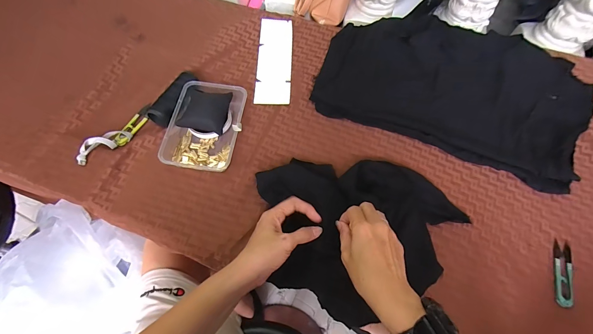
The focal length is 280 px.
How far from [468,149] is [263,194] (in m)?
0.38

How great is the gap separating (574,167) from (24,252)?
1063mm

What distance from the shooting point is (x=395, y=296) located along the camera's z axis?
0.30m

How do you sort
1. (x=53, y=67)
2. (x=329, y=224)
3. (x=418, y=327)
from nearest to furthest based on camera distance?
(x=418, y=327)
(x=329, y=224)
(x=53, y=67)

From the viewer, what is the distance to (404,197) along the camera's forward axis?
464 mm

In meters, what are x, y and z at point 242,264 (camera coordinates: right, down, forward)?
(-0.064, 0.117, 0.338)

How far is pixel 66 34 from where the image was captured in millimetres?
849

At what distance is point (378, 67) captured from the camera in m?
0.58

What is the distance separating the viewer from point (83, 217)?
63.4 cm

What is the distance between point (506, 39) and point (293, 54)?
449 mm

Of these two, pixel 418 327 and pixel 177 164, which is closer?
pixel 418 327

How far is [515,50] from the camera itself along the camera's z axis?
58.1cm

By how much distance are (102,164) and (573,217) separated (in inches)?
31.28

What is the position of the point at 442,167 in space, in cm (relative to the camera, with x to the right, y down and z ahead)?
(26.4, 0.1, 51.0)

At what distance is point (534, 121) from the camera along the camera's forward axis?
53.0cm

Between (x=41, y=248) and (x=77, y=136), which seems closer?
(x=77, y=136)

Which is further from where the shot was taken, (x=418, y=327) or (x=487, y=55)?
(x=487, y=55)

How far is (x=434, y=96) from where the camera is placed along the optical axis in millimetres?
567

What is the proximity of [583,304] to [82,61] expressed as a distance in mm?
1327

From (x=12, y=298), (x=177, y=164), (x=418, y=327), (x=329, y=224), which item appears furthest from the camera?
(x=12, y=298)

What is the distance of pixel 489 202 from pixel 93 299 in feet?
2.64

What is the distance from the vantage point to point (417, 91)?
0.57 meters

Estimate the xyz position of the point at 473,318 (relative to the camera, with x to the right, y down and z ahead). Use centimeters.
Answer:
(25.6, 21.9, 40.8)
